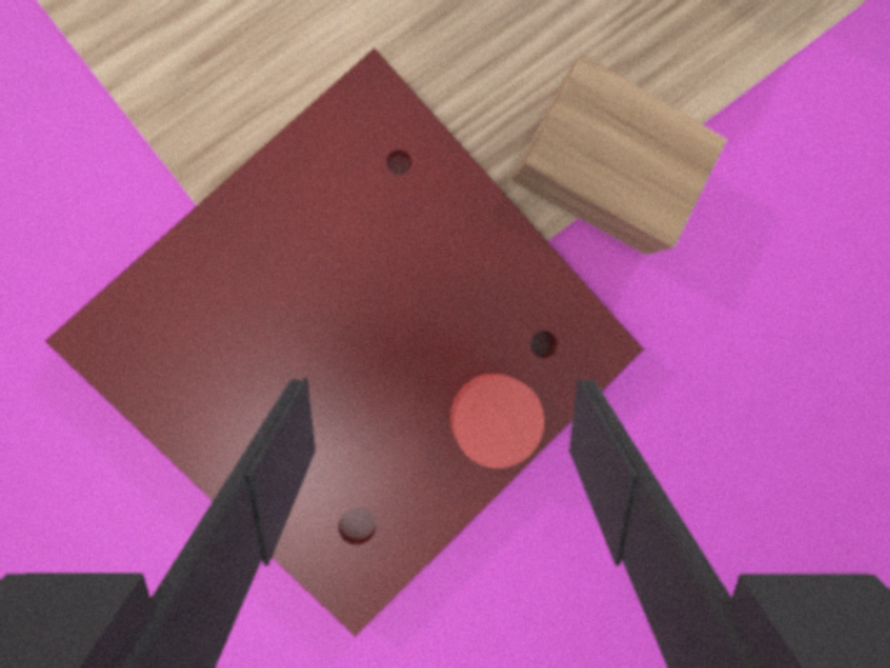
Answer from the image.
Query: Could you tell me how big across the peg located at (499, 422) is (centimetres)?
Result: 3
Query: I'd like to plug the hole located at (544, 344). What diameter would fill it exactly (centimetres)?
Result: 1
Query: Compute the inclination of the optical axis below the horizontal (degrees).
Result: 84
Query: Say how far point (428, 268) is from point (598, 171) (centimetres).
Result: 6
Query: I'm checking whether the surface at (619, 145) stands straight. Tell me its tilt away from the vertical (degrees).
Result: 90
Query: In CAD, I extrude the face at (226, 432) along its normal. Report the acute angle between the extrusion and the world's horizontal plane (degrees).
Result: 90
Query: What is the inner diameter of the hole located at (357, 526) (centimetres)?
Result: 1
